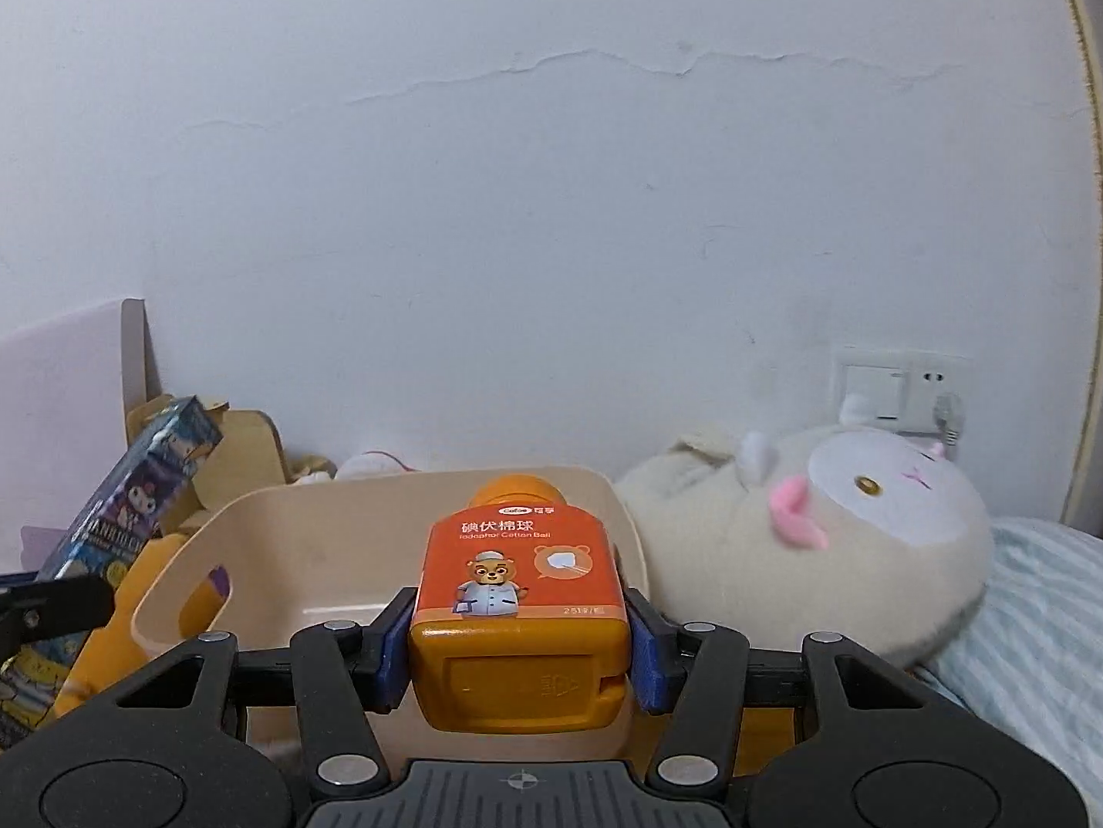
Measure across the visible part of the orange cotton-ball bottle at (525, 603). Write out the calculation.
True span ≈ 4.3 cm
Edge pixels: (416, 603), (623, 603)
Span in pixels = 623 − 416 = 207 px
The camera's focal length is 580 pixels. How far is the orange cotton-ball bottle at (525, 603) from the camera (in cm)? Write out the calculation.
Distance = focal length × true span ÷ span in pixels = 580 × 4.3 ÷ 207 = 12.0 cm
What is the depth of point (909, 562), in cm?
27.2
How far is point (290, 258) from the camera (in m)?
0.549
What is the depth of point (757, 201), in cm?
45.9
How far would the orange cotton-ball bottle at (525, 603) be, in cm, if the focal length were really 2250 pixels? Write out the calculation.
Distance = focal length × true span ÷ span in pixels = 2250 × 4.3 ÷ 207 = 46.7 cm
